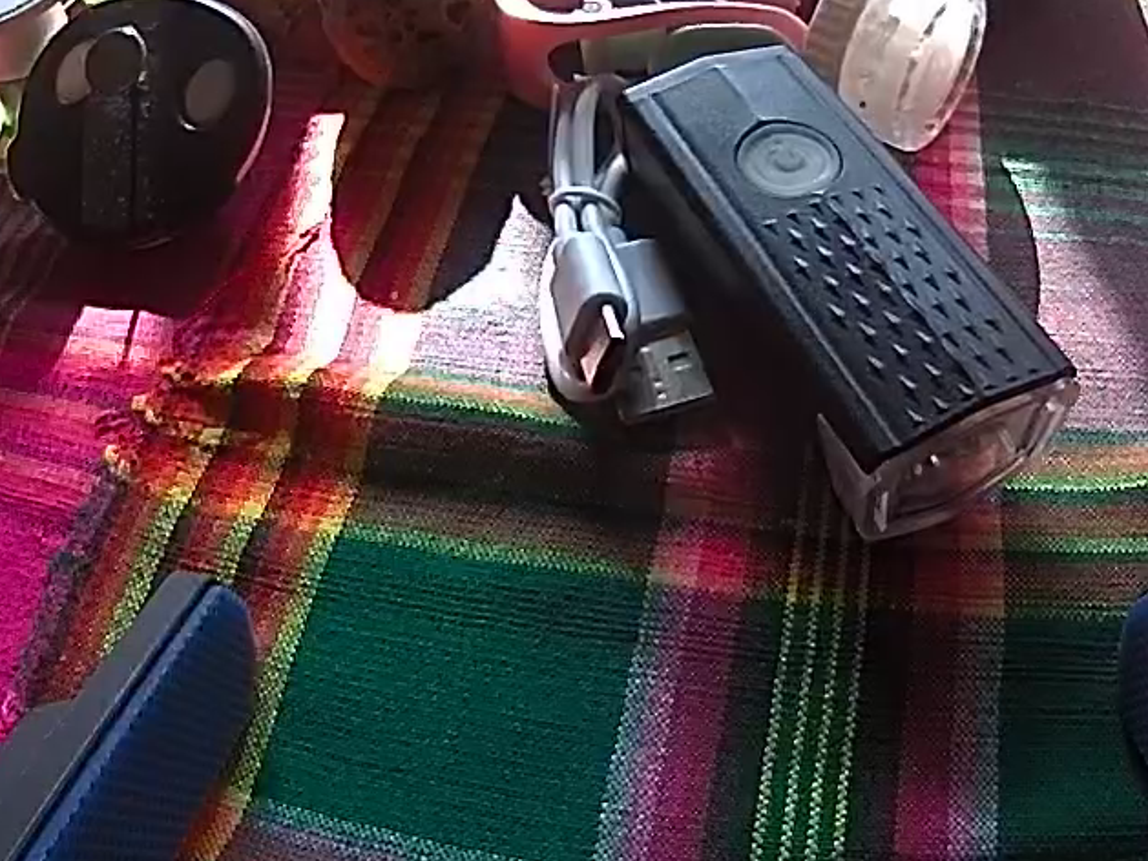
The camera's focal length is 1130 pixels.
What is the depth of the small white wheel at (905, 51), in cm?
16.2
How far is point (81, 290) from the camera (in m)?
0.151
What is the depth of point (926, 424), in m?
0.110
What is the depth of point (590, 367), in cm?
12.5
